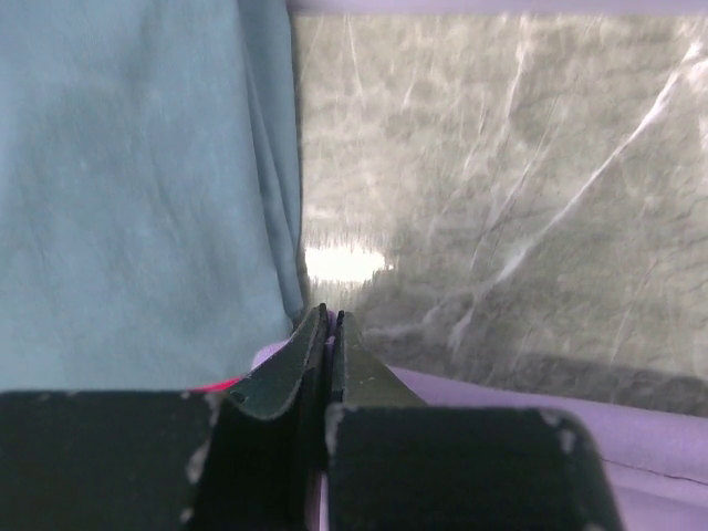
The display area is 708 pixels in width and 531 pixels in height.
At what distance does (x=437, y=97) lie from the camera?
0.687 feet

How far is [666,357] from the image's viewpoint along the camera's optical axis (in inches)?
7.81

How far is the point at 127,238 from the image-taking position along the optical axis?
15.5 cm

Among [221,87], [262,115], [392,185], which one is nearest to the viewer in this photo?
[221,87]

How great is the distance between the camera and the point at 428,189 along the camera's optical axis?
0.21m

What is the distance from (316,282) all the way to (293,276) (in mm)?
18

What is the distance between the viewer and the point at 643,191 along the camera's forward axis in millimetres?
198

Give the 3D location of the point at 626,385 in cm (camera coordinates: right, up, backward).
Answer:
(12.9, -5.5, -20.1)

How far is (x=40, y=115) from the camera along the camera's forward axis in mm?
148

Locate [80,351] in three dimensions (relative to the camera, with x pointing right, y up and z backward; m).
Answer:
(-0.101, -0.031, -0.159)

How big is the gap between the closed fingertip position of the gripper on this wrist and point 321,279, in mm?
71

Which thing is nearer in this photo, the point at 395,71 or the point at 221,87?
the point at 221,87

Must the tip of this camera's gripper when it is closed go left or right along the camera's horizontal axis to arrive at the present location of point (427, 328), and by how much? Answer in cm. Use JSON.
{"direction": "right", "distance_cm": 4.3}

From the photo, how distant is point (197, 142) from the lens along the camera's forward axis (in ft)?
0.52

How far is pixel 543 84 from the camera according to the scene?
0.20m

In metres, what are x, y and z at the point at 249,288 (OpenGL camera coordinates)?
(-0.041, -0.008, -0.172)

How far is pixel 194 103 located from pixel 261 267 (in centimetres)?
6.6

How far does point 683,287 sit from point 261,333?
19.1 centimetres

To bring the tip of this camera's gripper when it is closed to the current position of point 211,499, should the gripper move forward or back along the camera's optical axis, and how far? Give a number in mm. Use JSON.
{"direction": "back", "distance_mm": 115}

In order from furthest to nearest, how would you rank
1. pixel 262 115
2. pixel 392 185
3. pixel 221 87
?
pixel 392 185 > pixel 262 115 > pixel 221 87

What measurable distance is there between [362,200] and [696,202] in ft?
0.50

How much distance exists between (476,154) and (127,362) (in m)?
0.18

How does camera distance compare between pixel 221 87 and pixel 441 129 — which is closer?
pixel 221 87

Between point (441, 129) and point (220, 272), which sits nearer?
point (220, 272)

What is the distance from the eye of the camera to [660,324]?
0.20m

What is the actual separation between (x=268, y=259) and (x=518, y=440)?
0.16 m

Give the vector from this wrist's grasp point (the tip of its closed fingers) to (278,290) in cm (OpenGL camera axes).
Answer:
(-2.6, 0.8, -3.7)
